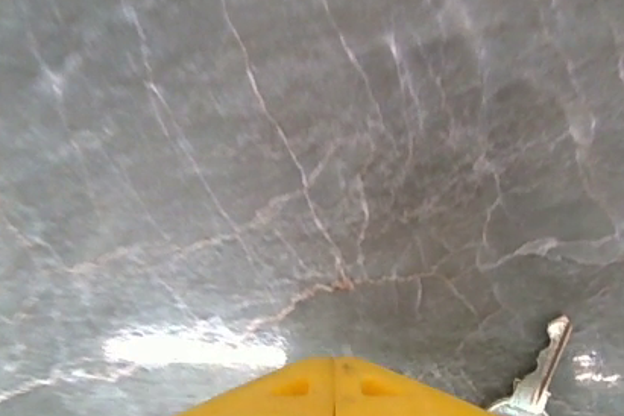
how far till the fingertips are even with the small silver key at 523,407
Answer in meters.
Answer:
About 0.011m.
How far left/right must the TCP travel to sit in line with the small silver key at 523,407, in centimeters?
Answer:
From here, 3.4cm to the right.
